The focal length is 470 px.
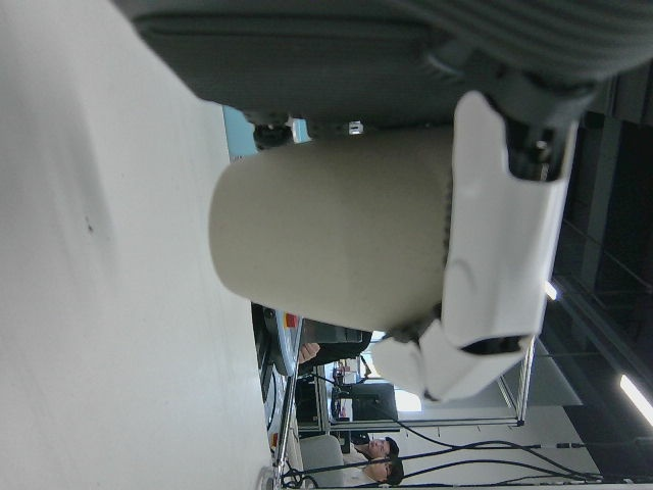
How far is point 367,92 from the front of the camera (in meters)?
0.091

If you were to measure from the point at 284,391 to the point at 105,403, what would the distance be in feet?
2.133

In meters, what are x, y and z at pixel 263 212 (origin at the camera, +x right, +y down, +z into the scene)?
(-0.018, -0.009, 0.134)

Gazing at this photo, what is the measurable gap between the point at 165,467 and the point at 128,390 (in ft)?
0.292

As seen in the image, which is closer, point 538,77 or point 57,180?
point 538,77

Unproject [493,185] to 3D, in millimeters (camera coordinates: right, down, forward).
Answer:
(28, -10, 79)

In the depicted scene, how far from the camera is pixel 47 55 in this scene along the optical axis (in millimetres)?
235

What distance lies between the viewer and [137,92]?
331 millimetres

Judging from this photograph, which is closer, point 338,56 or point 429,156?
point 338,56

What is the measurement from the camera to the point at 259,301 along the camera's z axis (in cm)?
14.8

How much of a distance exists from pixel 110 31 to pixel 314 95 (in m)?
0.266

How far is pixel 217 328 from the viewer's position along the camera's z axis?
49.1 centimetres

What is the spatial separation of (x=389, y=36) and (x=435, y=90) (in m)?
0.017

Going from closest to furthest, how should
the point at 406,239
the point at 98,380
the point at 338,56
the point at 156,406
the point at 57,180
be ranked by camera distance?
the point at 338,56
the point at 406,239
the point at 57,180
the point at 98,380
the point at 156,406

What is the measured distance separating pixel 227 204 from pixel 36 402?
0.501ft

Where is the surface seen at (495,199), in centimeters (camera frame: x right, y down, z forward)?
(2.8, -0.7, 8.0)

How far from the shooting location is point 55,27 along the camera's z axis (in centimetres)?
24.1

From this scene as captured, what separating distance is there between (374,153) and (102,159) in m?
0.218

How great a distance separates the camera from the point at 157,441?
0.339 meters

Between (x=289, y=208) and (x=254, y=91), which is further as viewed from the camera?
(x=289, y=208)

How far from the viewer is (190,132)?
0.433m

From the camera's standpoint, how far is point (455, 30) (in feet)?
0.204

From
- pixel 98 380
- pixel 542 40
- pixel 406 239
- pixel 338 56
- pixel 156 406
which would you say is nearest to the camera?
pixel 542 40
